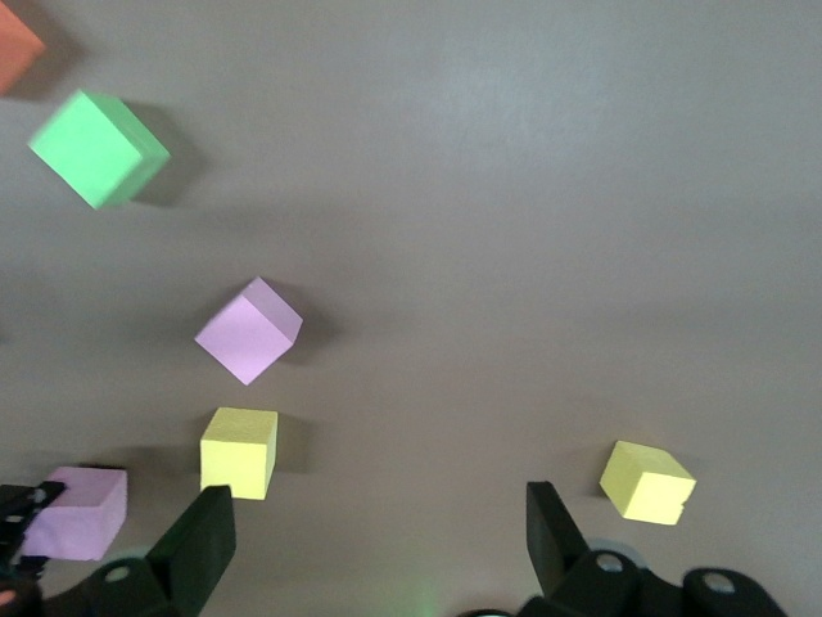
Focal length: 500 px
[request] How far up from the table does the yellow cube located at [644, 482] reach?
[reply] ~59 mm
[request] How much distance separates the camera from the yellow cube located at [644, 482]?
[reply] ~509 mm
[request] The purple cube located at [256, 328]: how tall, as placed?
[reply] ~63 mm
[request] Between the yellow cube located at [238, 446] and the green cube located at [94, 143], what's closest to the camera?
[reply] the green cube
